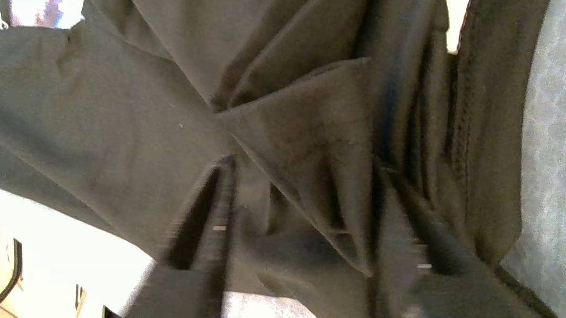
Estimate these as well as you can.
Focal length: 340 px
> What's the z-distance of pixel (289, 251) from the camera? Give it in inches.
5.2 in
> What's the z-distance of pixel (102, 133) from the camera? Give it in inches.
6.8 in
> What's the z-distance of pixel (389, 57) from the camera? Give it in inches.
4.5 in
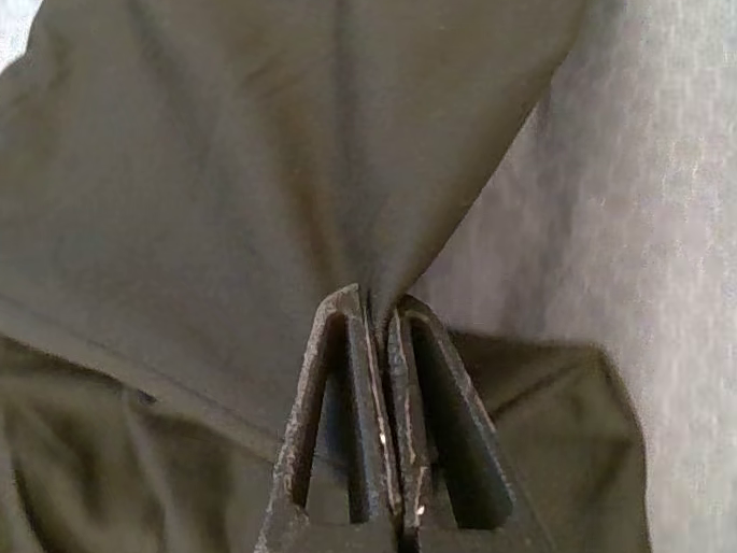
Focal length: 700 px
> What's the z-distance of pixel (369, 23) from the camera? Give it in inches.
7.1 in
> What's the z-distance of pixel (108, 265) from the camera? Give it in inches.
7.3 in
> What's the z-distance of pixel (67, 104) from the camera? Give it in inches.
8.0 in
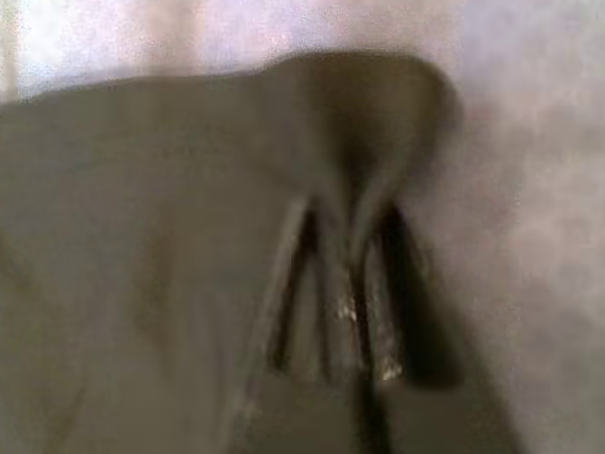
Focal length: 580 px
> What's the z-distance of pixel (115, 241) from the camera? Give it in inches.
5.7 in
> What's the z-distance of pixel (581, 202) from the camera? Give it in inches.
4.1 in
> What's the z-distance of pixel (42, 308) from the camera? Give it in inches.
6.1 in
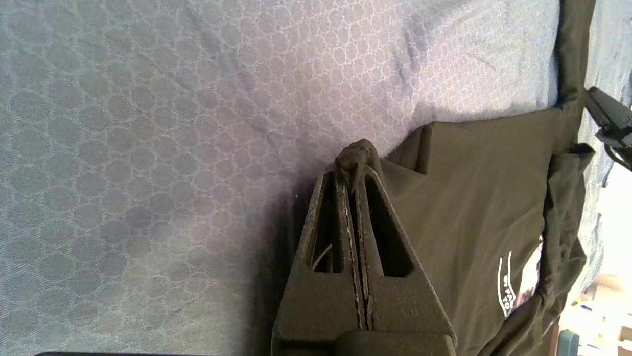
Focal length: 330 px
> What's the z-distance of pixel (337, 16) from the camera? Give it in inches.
5.8 in
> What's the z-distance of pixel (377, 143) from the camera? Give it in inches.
6.9 in
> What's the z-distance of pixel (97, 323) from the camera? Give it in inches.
4.1 in
